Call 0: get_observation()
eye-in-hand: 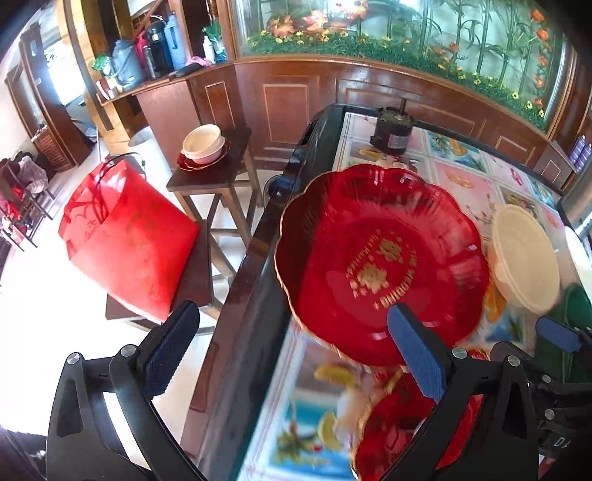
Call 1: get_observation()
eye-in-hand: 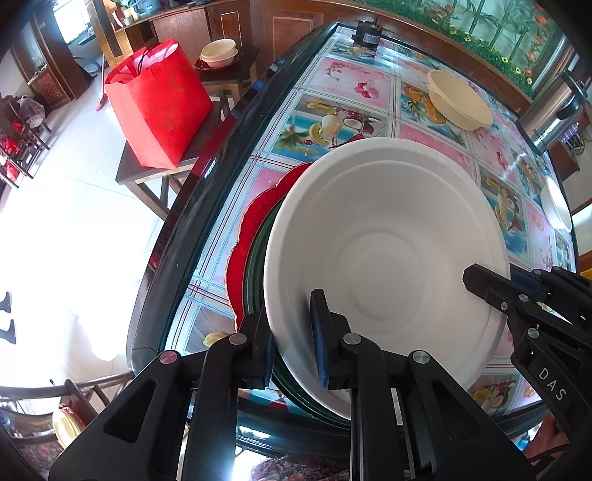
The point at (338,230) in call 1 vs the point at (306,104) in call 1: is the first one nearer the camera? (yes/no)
Yes
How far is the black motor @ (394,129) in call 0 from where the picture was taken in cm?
27.5 cm
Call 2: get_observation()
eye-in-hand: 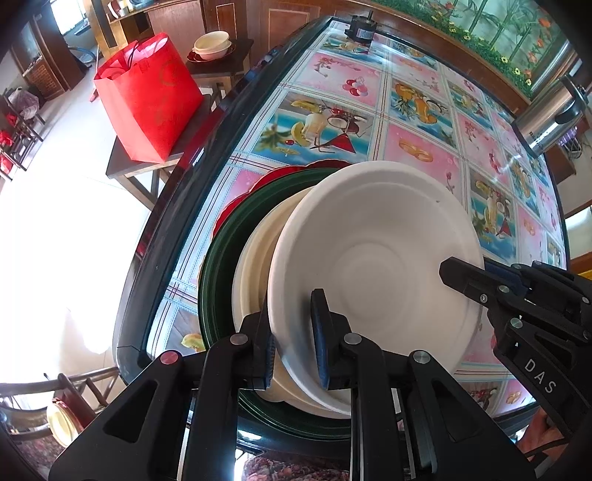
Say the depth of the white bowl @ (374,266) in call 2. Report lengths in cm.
14.1 cm
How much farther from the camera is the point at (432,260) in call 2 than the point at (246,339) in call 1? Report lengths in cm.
5.5 cm
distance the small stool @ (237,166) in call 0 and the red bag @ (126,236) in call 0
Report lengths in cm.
51.3 cm
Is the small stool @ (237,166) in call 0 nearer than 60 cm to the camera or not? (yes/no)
No
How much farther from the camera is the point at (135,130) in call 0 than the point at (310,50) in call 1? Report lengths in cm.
97.3 cm
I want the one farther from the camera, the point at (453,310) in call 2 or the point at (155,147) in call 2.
The point at (155,147) in call 2
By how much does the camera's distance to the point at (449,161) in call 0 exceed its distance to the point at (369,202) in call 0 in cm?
6.3 cm
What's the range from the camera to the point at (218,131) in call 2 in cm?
23.3 cm
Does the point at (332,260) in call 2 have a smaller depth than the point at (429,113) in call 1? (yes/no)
Yes
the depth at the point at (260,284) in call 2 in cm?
11.7 cm
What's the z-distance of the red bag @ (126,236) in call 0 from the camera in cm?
28.7 cm
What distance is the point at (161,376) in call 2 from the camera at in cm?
5.5 cm
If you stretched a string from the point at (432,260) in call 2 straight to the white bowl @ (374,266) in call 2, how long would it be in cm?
4.1 cm
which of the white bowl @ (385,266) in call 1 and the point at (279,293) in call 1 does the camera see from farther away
The white bowl @ (385,266) in call 1
